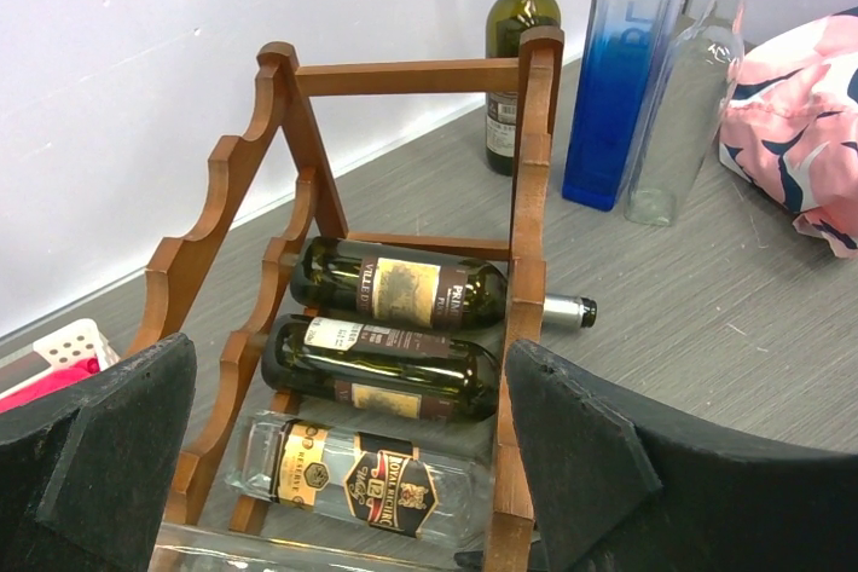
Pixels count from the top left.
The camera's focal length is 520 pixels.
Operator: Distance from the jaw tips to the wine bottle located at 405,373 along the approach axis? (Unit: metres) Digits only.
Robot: 0.141
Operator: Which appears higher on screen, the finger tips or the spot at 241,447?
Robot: the finger tips
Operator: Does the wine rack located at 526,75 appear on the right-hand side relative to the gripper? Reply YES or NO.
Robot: YES
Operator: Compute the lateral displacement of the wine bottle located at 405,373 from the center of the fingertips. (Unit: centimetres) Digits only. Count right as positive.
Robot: +4.3
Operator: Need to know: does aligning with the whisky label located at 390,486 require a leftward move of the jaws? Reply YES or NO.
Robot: NO
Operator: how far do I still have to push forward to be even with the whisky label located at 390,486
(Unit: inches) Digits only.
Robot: 2.0
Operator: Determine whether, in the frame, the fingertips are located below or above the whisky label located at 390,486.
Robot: above
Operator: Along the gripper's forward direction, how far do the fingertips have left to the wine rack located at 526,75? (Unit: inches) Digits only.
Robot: 10.7
